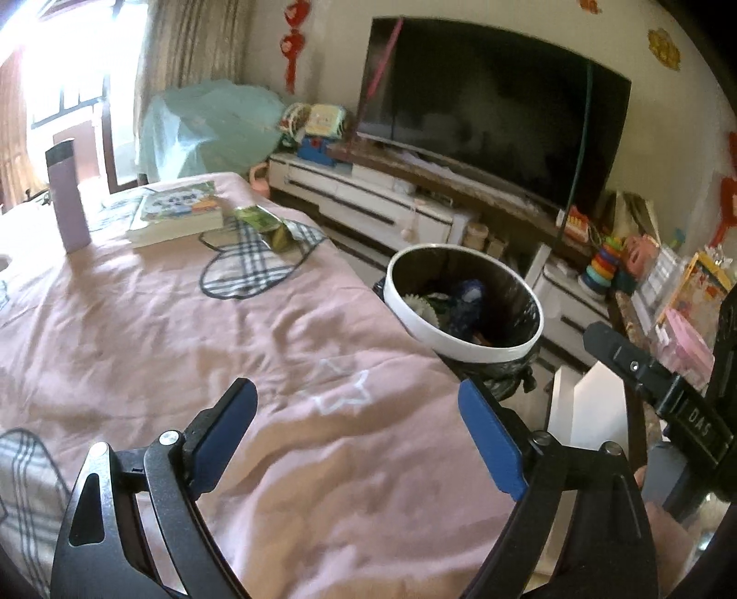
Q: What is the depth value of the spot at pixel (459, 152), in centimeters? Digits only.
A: 104.0
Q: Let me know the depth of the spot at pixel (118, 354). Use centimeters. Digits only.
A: 19.5
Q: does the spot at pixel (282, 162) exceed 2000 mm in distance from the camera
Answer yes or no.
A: No.
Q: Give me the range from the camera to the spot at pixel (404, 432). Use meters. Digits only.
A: 0.193
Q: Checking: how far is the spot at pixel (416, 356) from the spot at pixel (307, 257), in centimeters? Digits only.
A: 18.3
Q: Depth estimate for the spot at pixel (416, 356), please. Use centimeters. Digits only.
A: 24.7
